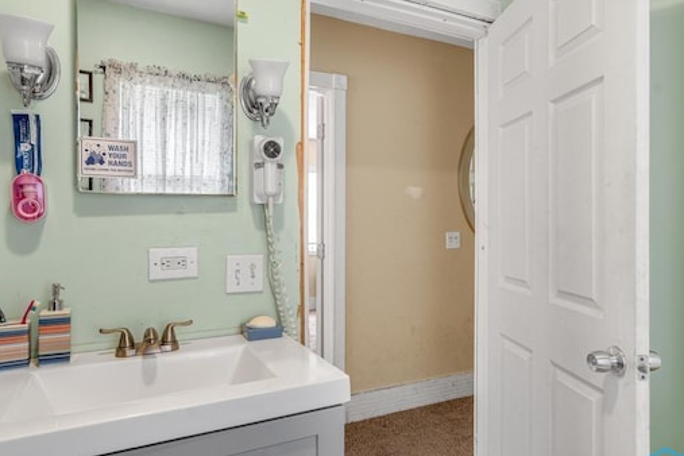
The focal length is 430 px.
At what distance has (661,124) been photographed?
4.22 ft

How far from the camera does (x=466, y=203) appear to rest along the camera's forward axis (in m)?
2.95

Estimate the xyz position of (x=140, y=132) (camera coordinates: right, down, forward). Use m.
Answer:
(-0.58, -0.28, 1.26)

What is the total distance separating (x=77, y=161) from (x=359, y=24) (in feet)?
6.37

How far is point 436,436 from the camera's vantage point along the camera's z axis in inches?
96.4

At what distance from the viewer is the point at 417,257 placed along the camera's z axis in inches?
111

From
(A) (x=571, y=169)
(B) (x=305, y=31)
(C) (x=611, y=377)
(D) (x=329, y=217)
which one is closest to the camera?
(C) (x=611, y=377)

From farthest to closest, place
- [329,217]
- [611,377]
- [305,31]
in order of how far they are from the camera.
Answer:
[329,217]
[305,31]
[611,377]

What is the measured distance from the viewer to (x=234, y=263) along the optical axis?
53.8 inches

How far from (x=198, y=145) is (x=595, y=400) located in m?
1.33

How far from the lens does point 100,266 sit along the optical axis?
1.21 m

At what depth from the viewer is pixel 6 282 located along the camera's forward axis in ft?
3.68

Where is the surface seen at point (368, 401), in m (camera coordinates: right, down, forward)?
(0.17, 1.07, 2.66)

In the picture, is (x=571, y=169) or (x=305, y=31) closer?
(x=571, y=169)

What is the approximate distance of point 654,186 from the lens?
1298mm

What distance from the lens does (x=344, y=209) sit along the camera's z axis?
8.43ft

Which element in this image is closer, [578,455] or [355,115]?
[578,455]

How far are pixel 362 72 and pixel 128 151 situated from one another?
5.66 feet

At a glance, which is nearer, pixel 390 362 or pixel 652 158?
pixel 652 158

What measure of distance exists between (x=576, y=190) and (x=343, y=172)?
153 centimetres

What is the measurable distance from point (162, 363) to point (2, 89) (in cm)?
81

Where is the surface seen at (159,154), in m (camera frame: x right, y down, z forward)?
(-0.54, -0.22, 1.28)

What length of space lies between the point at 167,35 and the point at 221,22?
0.55 ft
